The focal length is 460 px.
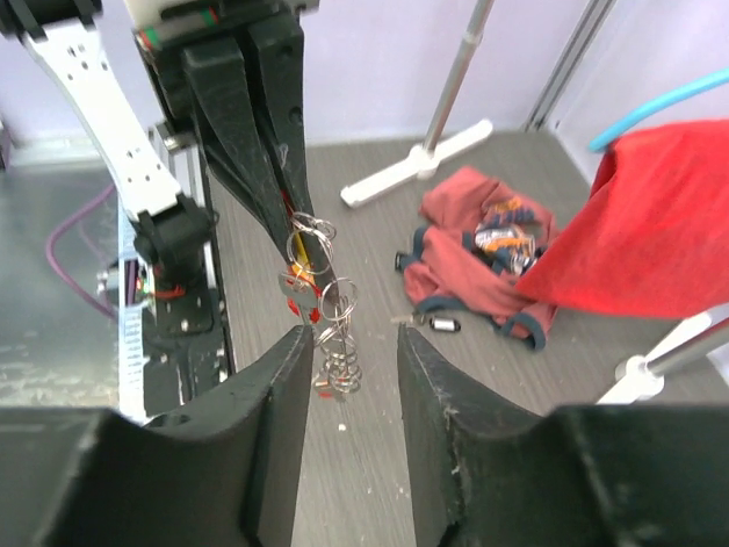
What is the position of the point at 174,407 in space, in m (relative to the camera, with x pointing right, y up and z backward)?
(-0.228, -0.161, -0.541)

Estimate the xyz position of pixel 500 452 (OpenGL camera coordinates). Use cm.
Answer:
(1.4, -1.8, -4.5)

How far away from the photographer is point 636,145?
376 millimetres

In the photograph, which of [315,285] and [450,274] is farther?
[450,274]

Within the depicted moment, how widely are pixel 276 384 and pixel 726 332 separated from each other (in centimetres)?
60.0

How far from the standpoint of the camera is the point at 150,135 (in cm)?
75.7

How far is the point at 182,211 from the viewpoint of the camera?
53.0 centimetres

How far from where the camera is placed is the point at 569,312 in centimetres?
71.1

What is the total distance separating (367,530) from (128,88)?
72.4 centimetres

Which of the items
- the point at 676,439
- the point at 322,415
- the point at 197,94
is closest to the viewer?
the point at 676,439

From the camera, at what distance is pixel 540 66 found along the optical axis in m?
0.91

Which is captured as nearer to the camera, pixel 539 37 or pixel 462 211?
pixel 462 211

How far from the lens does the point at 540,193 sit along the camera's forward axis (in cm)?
85.9

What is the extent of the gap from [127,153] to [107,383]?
0.28 meters

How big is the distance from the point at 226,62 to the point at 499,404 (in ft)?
0.54

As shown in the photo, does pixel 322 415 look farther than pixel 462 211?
No

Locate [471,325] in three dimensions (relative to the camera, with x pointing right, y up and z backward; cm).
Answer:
(15.8, -7.7, -67.1)

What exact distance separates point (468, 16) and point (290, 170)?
706 mm

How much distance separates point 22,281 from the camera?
0.60 meters

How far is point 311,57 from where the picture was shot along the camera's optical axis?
0.77 m

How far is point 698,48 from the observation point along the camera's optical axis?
2.245ft

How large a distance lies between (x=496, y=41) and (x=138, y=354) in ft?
2.59

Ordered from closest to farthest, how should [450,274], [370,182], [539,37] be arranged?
[450,274], [370,182], [539,37]
